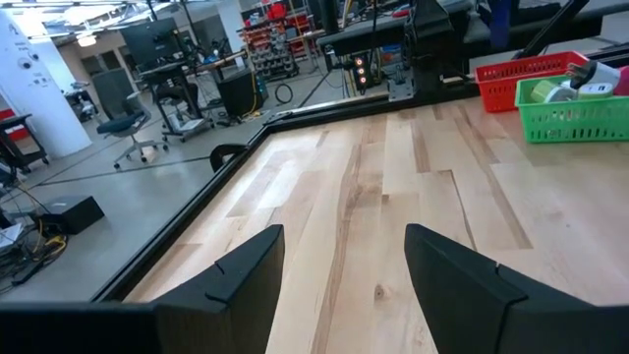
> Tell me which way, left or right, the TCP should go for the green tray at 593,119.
right
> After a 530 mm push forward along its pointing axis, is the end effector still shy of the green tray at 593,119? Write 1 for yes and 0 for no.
0
